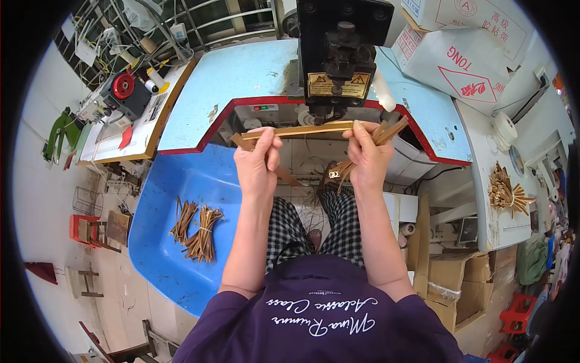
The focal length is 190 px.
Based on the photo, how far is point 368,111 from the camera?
113.3cm

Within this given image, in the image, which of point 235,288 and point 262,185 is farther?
point 235,288

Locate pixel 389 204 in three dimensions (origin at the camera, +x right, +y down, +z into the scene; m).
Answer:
(0.430, 0.088, 0.790)

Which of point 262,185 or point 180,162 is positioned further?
point 180,162

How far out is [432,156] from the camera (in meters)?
0.401

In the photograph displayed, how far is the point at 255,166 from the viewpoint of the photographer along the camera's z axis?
10.44 inches

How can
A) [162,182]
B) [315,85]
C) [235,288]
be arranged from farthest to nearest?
[162,182] > [235,288] > [315,85]

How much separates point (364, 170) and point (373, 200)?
0.048m

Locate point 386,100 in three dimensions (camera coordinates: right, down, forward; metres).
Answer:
(0.090, -0.087, 0.158)

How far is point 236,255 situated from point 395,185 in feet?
3.515

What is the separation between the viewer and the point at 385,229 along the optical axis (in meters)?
0.279

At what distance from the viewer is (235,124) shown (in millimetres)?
863

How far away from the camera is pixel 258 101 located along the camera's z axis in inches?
19.94

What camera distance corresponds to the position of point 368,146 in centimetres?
24.9

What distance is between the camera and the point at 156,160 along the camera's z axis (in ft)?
1.973

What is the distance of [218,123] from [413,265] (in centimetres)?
102.8

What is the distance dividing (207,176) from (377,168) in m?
0.680

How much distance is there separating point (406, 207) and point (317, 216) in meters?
0.519

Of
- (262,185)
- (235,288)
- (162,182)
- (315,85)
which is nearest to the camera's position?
(315,85)

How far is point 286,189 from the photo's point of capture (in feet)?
3.856

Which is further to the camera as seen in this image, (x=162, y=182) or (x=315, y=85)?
(x=162, y=182)

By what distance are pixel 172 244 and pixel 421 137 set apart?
3.303 feet

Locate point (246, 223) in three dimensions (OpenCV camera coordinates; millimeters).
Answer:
(-84, 62, 293)
